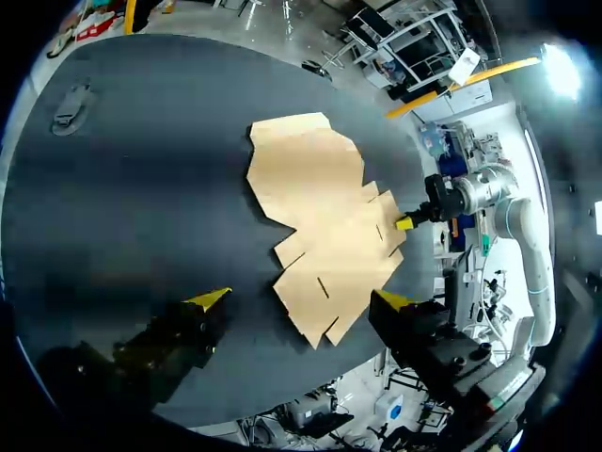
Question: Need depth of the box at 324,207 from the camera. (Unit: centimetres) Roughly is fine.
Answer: about 33 cm

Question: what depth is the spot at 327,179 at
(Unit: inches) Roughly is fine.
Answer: about 14 in

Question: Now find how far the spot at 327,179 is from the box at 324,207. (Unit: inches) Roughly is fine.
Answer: about 2 in

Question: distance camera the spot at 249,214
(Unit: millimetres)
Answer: about 261 mm

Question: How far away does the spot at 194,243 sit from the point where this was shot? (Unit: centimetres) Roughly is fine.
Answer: about 21 cm

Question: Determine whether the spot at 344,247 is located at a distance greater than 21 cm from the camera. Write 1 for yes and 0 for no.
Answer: 1

